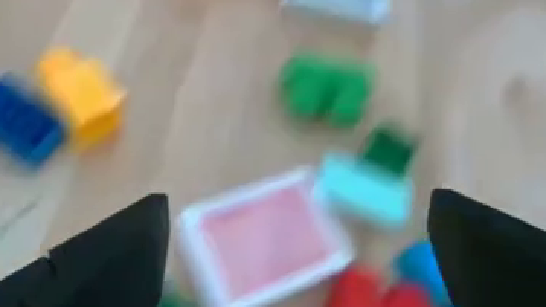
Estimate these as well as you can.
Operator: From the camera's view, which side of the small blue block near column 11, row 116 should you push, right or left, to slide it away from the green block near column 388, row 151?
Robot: right
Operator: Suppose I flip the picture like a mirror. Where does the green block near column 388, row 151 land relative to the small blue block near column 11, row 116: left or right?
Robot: left
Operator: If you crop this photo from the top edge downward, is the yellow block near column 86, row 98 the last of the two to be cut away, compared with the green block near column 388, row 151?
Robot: no
